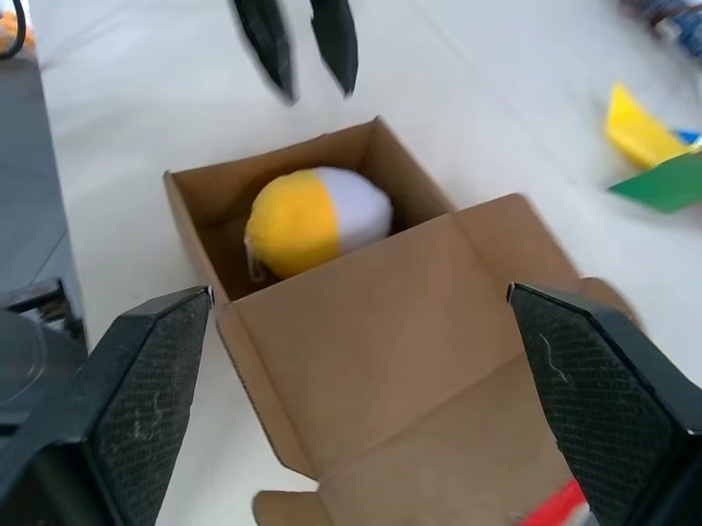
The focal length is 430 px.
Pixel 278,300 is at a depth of 20.2 centimetres.
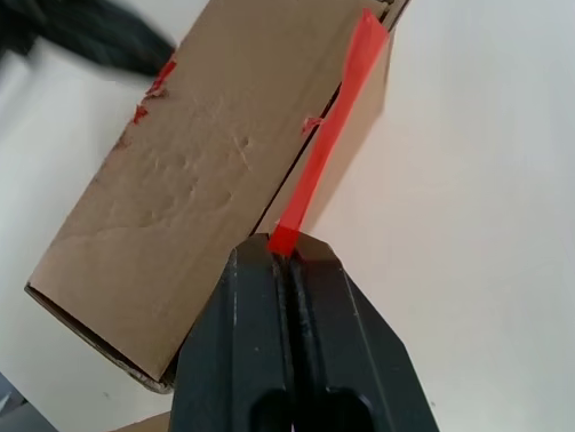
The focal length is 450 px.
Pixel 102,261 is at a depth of 12.9 centimetres.
